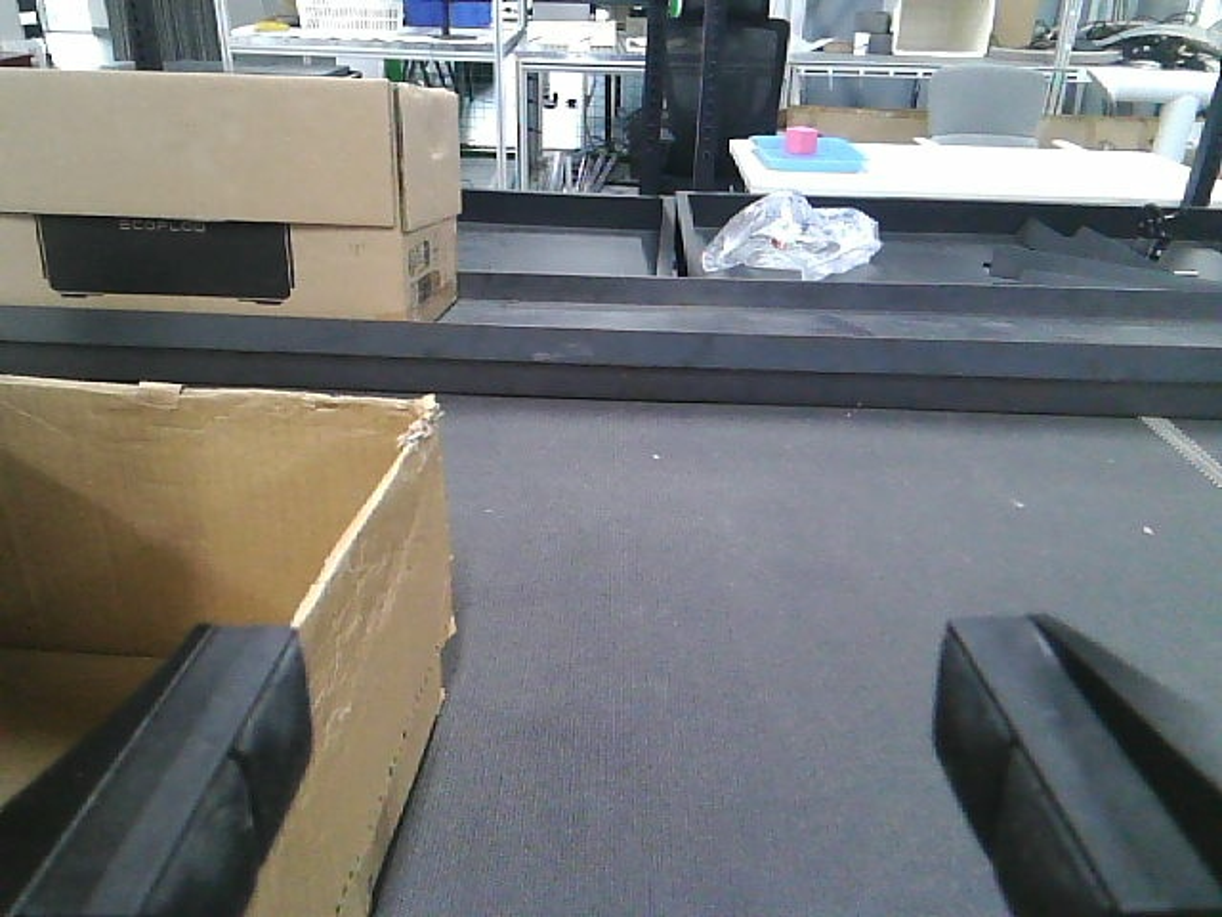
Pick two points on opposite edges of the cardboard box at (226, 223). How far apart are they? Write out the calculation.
Actual span ~ 22.8 cm
Edge pixels: (223, 310), (232, 76)
Apparent span = sqrt((232 - 223)**2 + (310 - 76)**2) = 234 px
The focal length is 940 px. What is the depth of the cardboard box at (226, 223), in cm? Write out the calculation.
Distance from the camera = focal length * actual span / apparent span = 940 * 22.8 / 234 = 91.6 cm
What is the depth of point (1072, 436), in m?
0.899
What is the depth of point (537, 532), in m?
0.737
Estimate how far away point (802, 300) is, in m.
1.235
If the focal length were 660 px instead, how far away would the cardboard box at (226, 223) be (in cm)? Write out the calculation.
Distance from the camera = focal length * actual span / apparent span = 660 * 22.8 / 234 = 64.3 cm
